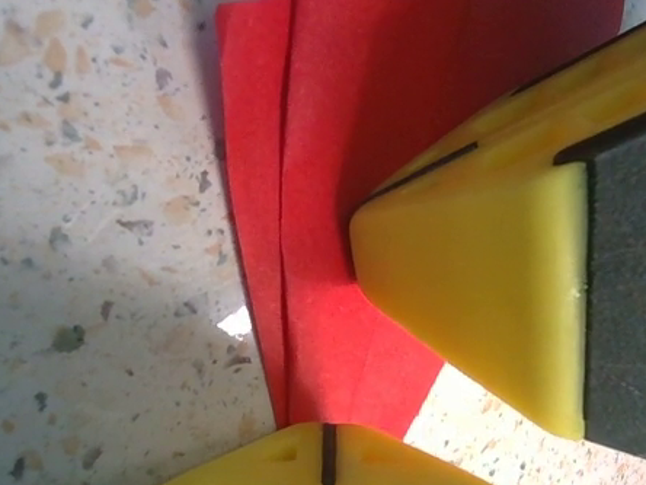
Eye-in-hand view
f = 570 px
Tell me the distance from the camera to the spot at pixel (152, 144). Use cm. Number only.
6.9
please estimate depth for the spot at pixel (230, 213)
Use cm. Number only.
7.8
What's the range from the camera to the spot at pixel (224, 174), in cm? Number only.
7.6
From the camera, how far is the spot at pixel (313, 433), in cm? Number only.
8.5
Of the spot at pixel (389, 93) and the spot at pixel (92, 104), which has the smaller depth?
spot at pixel (92, 104)
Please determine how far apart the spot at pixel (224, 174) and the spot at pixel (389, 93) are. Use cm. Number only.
3.1
